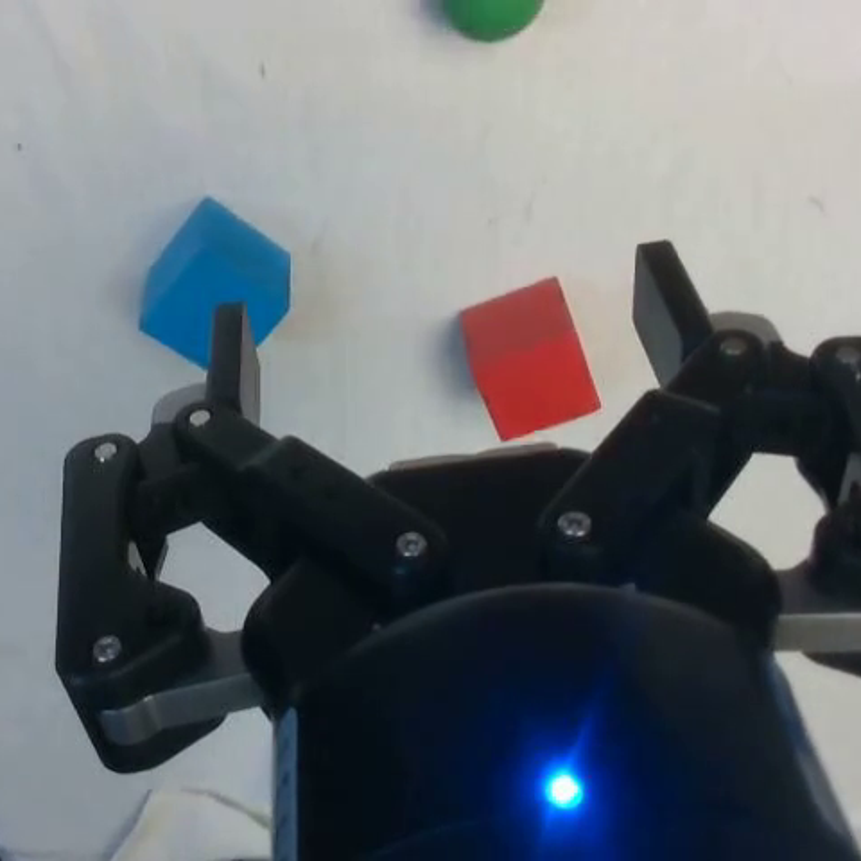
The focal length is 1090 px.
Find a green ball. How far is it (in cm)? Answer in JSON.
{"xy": [481, 27], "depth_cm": 41.2}
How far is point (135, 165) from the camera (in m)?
0.490
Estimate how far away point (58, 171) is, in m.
0.491
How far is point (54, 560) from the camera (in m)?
0.651
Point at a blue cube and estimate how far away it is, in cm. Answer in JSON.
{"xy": [219, 260], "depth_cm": 46.7}
